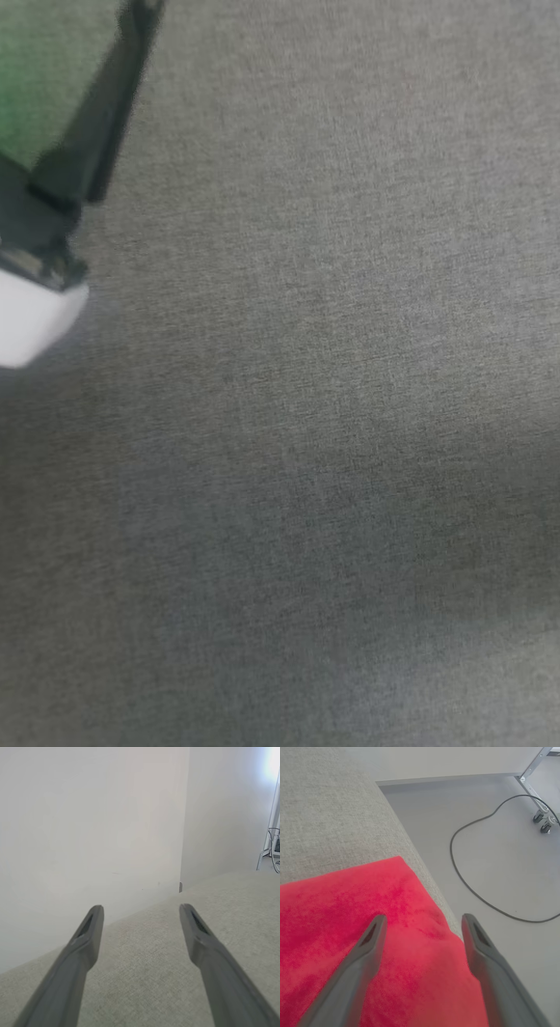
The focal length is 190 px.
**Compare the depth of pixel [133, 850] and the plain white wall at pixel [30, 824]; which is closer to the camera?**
the plain white wall at pixel [30, 824]

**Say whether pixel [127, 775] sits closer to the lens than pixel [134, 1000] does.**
no

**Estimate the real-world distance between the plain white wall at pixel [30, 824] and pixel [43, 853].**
0.052 metres

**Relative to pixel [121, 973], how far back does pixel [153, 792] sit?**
0.284 metres

